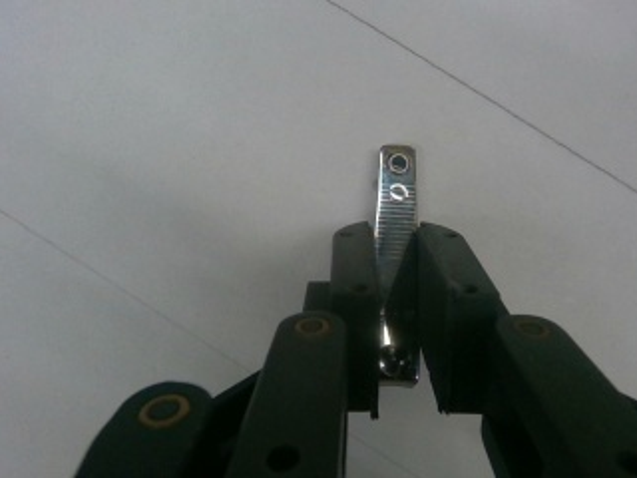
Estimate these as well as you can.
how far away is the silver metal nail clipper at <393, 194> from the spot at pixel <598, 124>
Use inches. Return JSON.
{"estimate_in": 2.4}
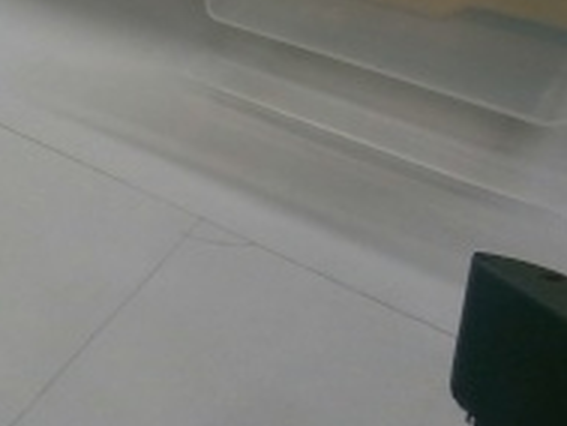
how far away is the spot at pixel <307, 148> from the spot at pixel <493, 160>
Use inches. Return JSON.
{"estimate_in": 2.2}
